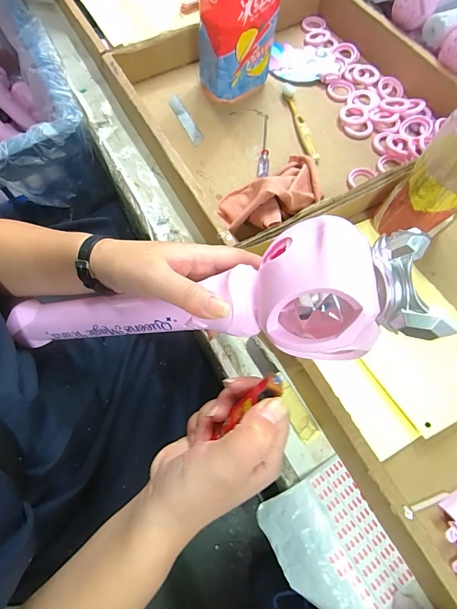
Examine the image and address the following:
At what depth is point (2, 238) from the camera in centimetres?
31.2

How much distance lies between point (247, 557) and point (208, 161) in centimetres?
94.0

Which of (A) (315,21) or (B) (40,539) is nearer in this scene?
(B) (40,539)

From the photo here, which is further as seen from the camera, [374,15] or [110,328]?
[374,15]

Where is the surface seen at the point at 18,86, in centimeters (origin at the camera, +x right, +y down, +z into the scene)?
(-48.5, -50.4, 72.6)

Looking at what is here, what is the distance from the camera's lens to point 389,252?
200mm

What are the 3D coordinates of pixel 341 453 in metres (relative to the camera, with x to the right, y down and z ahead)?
(0.100, 0.135, 0.331)

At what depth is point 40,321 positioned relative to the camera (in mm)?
313

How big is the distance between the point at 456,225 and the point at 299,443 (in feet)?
1.02

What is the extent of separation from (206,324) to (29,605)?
0.24 meters

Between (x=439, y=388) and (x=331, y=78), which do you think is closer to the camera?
(x=439, y=388)

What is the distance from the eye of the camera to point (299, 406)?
0.34 m

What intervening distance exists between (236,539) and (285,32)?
1.11m

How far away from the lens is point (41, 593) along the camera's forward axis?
25.0 cm

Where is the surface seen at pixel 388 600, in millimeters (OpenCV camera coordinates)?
(124, 234, 297)

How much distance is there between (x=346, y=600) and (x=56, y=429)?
288 millimetres

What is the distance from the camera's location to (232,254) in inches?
10.46

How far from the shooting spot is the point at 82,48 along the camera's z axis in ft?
1.68

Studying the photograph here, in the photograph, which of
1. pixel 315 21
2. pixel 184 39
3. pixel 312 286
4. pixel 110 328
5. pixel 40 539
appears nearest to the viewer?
pixel 312 286

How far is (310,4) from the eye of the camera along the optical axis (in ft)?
1.74

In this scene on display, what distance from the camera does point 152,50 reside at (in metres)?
0.46

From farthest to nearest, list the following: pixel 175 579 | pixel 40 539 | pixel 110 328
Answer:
pixel 175 579, pixel 40 539, pixel 110 328

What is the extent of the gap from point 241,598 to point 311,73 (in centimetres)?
109.0
